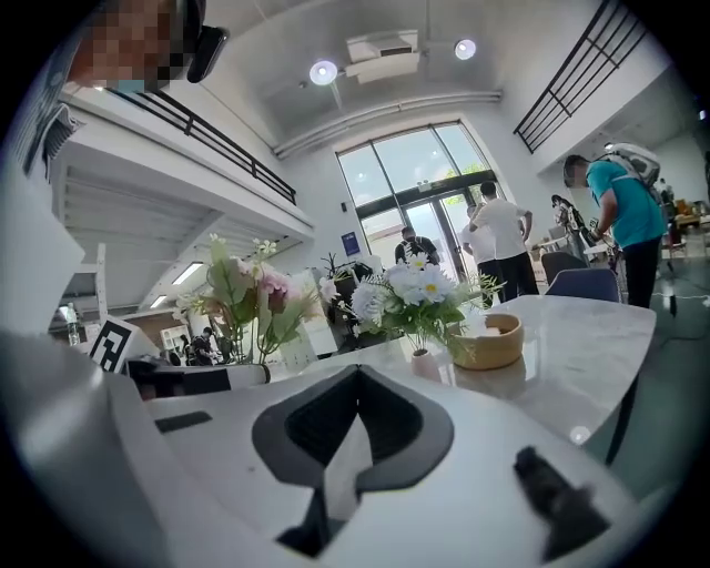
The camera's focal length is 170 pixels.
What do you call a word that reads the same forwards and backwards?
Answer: A palindrome
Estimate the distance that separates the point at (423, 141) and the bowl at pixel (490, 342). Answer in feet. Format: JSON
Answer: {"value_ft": 17}
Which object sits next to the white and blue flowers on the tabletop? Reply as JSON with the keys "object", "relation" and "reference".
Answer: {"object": "tan bowl-like container", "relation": "next to", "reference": "white and blue flowers"}
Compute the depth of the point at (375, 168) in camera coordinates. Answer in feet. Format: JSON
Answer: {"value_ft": 12}
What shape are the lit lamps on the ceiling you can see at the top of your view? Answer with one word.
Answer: Round
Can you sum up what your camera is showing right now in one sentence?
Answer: A wide fisheye view of a bright, high-ceilinged room with a table holding flowers and a round container, and several people standing around near tall glass doors.
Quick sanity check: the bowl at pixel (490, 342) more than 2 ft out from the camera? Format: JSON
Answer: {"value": false}
